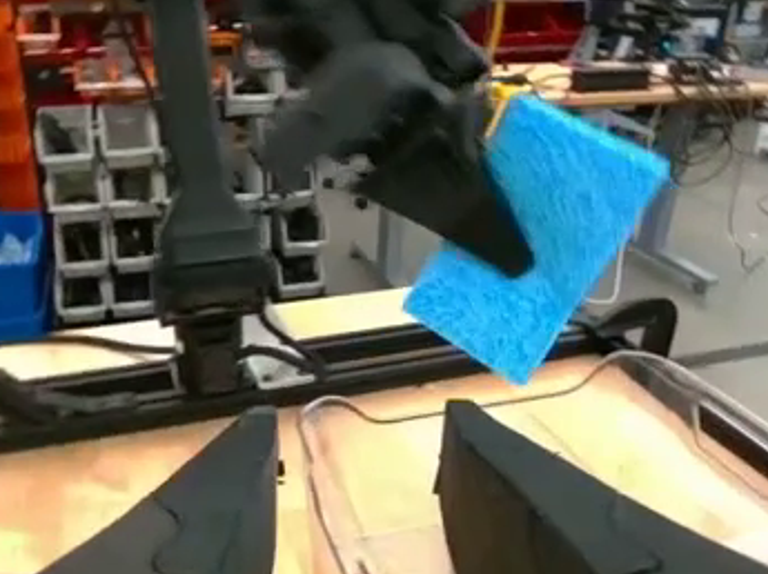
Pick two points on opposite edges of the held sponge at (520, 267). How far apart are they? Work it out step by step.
True size: about 10.3 cm
Edges: (474, 357), (595, 124)
Size in the image = sqrt((595 - 474)^2 + (357 - 124)^2) = 263 px
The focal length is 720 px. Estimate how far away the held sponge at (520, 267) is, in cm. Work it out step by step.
Distance from the camera = focal length * true size / size in the image = 720 * 10.3 / 263 = 28.2 cm
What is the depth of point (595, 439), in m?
0.566
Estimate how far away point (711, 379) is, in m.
2.253
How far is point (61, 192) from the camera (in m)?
2.125
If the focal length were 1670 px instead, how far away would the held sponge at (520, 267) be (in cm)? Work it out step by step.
Distance from the camera = focal length * true size / size in the image = 1670 * 10.3 / 263 = 65.4 cm
